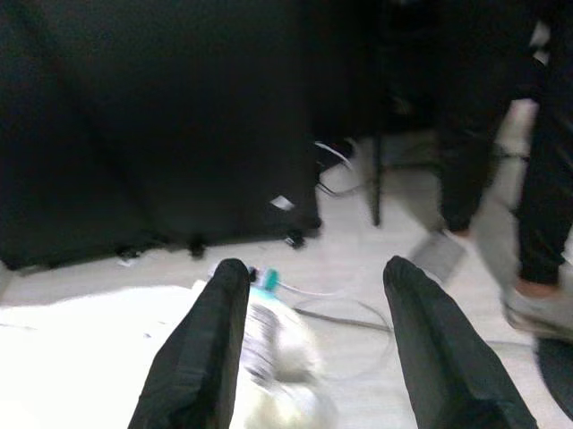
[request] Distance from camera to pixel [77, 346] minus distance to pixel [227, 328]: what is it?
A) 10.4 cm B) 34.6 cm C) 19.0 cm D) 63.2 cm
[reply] C) 19.0 cm
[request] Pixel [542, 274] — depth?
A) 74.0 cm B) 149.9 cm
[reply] A) 74.0 cm
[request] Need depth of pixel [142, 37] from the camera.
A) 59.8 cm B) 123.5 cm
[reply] A) 59.8 cm
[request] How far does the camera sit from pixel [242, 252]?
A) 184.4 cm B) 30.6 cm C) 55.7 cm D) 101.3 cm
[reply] D) 101.3 cm
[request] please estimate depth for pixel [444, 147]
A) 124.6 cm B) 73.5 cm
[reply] B) 73.5 cm
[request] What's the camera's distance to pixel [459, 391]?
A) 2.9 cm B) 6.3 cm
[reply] B) 6.3 cm
